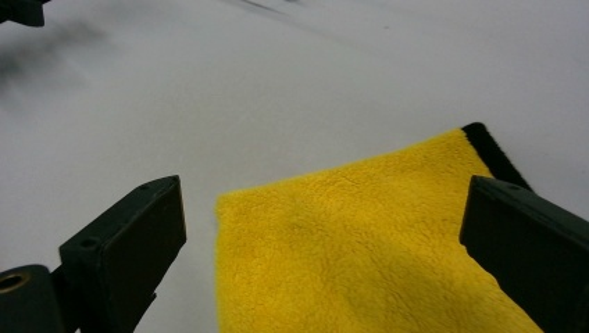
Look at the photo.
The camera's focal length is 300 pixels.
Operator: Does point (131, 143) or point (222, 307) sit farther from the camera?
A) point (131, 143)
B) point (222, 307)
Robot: A
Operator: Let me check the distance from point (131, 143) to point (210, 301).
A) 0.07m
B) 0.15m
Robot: B
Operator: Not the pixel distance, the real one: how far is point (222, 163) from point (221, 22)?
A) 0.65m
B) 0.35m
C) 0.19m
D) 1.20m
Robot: C
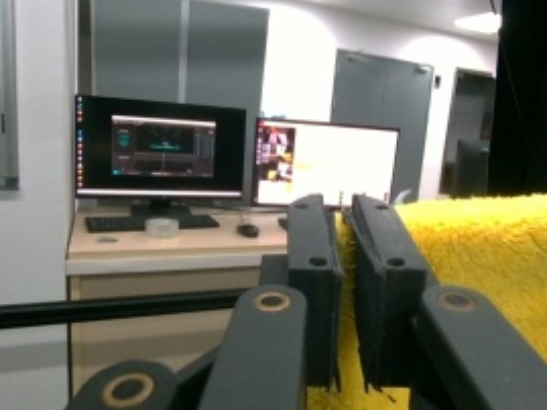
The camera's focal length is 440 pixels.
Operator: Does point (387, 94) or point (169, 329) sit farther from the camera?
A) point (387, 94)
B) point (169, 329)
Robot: A
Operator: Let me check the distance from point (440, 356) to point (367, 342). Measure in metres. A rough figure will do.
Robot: 0.02m
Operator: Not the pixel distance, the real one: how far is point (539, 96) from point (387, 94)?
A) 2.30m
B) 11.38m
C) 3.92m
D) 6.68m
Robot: C
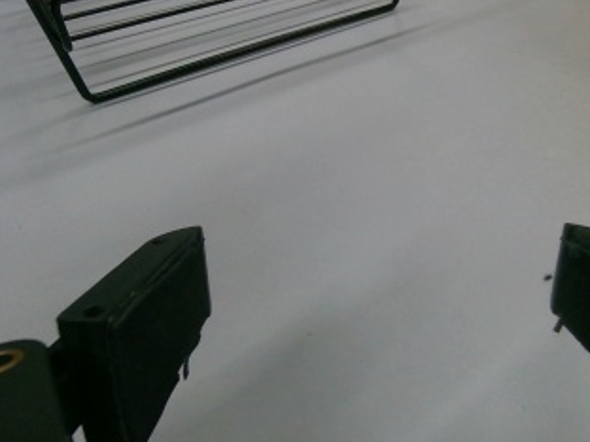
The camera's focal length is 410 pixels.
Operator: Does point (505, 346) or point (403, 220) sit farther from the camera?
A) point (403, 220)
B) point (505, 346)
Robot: A
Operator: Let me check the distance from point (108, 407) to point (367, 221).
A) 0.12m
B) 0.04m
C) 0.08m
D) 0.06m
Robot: A
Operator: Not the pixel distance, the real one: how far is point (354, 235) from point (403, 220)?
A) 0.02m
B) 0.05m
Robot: A
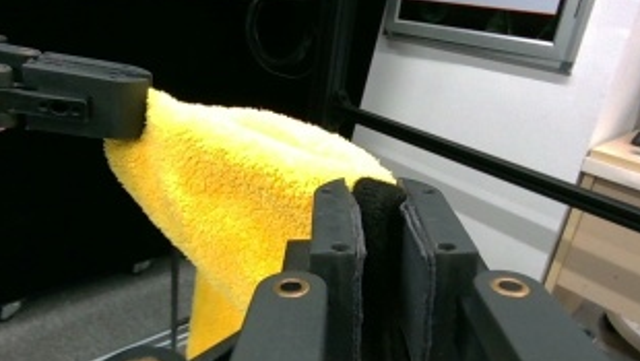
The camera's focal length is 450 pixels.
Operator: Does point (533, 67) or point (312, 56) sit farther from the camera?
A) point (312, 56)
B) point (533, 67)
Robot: A
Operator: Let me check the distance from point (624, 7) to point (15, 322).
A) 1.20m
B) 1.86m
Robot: B
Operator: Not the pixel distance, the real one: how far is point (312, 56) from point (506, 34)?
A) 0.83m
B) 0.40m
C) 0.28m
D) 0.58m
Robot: D
